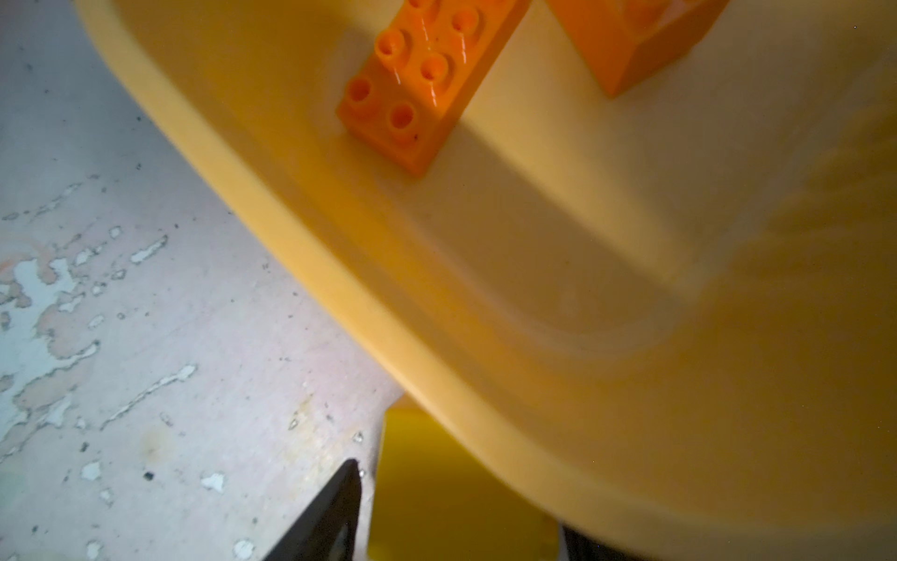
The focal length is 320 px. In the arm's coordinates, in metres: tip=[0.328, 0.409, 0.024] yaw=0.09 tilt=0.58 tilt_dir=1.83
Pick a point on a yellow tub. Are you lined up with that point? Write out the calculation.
Yellow tub: at (621, 291)
Going straight down, the gripper lands at: (452, 472)
Gap right in the picture ≈ 0.054 m
Gap up in the picture ≈ 0.050 m
Picture right, in the arm's axes = (cos(yaw), sin(yaw)) = (cos(0.09), sin(0.09)) = (0.996, 0.090)
Picture up, in the arm's axes = (-sin(yaw), cos(yaw)) = (-0.090, 0.996)
Move = gap right × picture right + gap up × picture up = 0.054 × (0.996, 0.090) + 0.050 × (-0.090, 0.996) = (0.049, 0.055) m
Goal = tip + move = (0.328, 0.409) + (0.049, 0.055) = (0.377, 0.464) m
Distance to move = √(0.049² + 0.055²) = 0.074 m
Lined up (within 0.02 m)? 0.074 ≥ 0.02, so no
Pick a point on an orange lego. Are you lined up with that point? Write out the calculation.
Orange lego: at (412, 88)
Going straight down, the gripper lands at: (452, 472)
Gap right in the picture ≈ -0.010 m
Gap up in the picture ≈ 0.109 m
Picture right, in the arm's axes = (cos(yaw), sin(yaw)) = (cos(0.09), sin(0.09)) = (0.996, 0.090)
Picture up, in the arm's axes = (-sin(yaw), cos(yaw)) = (-0.090, 0.996)
Move = gap right × picture right + gap up × picture up = -0.010 × (0.996, 0.090) + 0.109 × (-0.090, 0.996) = (-0.020, 0.108) m
Goal = tip + move = (0.328, 0.409) + (-0.020, 0.108) = (0.308, 0.517) m
Distance to move = √((-0.020)² + 0.108²) = 0.110 m
Lined up (within 0.02 m)? 0.110 ≥ 0.02, so no
